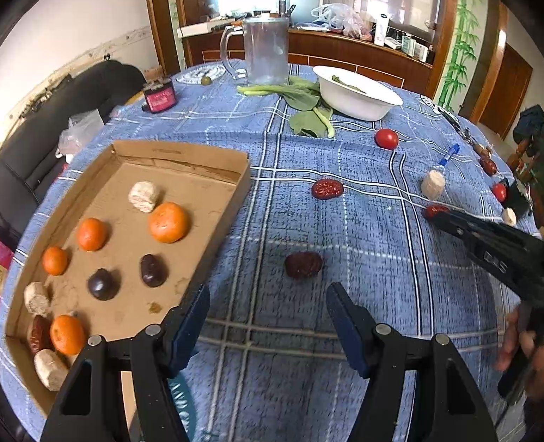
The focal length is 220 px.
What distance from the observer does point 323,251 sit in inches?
6.69

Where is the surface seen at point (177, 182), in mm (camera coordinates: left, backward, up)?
(101, -215, 42)

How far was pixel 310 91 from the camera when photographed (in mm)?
329

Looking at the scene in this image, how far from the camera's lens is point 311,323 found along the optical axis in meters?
0.138

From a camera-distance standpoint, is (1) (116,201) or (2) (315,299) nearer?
(2) (315,299)

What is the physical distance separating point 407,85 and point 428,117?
1.601ft

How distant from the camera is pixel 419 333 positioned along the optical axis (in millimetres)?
127

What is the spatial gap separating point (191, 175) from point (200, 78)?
35.6cm

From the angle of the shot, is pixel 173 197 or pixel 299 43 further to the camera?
pixel 299 43

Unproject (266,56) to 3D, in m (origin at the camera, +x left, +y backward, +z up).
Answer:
(0.009, -0.296, 0.284)

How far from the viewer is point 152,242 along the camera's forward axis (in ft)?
0.564

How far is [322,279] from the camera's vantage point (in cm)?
15.7

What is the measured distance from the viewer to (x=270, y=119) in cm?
27.3

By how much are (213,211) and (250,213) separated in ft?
0.113

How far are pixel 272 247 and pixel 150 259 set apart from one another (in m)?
0.098

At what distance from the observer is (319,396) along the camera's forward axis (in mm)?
107

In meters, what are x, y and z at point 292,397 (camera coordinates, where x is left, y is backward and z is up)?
(-0.014, -0.107, -0.116)

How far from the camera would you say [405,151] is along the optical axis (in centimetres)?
25.5

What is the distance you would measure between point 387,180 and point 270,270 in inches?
6.54

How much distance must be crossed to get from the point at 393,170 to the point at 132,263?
11.78 inches

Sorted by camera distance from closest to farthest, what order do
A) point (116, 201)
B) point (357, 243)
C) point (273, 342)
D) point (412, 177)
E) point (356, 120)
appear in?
point (273, 342)
point (357, 243)
point (116, 201)
point (412, 177)
point (356, 120)

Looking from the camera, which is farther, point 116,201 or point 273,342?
point 116,201

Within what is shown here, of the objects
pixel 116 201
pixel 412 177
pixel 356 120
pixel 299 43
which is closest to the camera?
pixel 116 201
